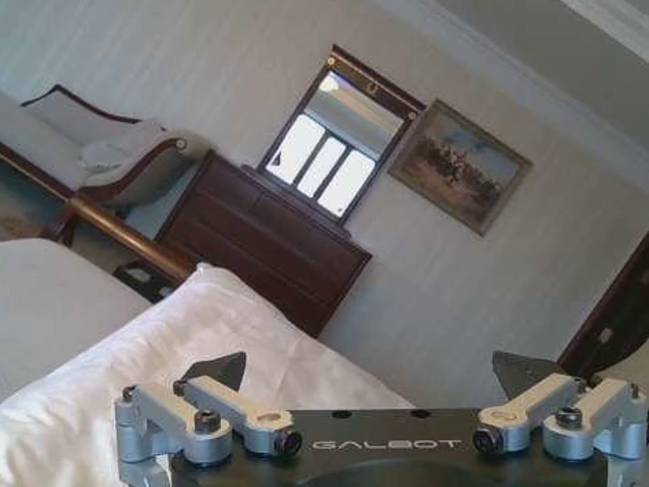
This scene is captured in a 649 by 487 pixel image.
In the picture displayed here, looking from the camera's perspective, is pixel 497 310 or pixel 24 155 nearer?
pixel 24 155

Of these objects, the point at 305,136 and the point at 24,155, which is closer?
the point at 24,155

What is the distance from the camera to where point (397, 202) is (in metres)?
3.645

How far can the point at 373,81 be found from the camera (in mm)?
3508

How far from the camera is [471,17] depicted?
334.1 cm

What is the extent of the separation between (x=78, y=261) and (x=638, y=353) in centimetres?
241.3

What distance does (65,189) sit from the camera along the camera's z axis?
2917 millimetres

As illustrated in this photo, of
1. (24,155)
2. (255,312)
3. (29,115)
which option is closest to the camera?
(255,312)

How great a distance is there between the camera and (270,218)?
3.199 m

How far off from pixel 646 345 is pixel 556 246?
126.3 cm

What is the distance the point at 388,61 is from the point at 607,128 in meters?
1.537

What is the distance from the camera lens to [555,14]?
2.755 metres

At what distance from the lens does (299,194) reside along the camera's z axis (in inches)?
142.56

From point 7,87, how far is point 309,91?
1.981m

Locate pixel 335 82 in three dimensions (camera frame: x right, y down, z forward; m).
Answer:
(0.074, -1.056, 3.545)

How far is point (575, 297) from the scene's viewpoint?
12.117ft

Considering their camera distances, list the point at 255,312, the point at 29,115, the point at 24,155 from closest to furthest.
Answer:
the point at 255,312
the point at 24,155
the point at 29,115

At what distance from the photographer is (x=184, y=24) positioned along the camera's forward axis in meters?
3.543

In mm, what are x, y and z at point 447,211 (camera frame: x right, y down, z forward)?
(837, -216, 3642)

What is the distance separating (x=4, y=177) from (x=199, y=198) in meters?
1.193

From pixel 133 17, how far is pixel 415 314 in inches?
106.95

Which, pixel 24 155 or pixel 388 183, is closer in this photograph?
pixel 24 155

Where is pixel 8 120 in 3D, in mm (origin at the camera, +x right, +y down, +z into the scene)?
(-1749, -686, 3032)
